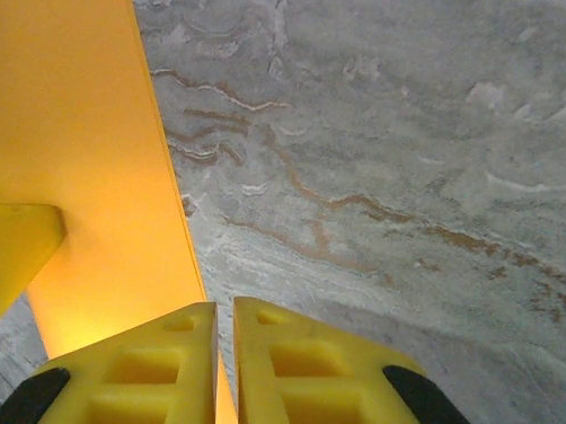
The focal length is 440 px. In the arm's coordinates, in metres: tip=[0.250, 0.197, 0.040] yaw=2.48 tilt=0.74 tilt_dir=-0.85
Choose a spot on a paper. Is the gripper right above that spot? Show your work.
Paper: pixel (62, 108)
Where the gripper would land: (296, 266)
Gap right in the image ≈ -0.089 m
Gap up in the image ≈ 0.032 m
Image right, in the arm's axes = (cos(yaw), sin(yaw)) = (cos(2.48), sin(2.48)) = (-0.789, 0.614)
Image up, in the arm's axes = (-sin(yaw), cos(yaw)) = (-0.614, -0.789)
Move = gap right · image right + gap up · image up = -0.089 · (-0.789, 0.614) + 0.032 · (-0.614, -0.789) = (0.051, -0.080) m
New position = tip + move = (0.250, 0.197) + (0.051, -0.080) = (0.301, 0.117) m
Length of the move = √(0.051² + (-0.080)²) = 0.095 m
Lined up (within 0.02 m)? 0.095 ≥ 0.02, so no
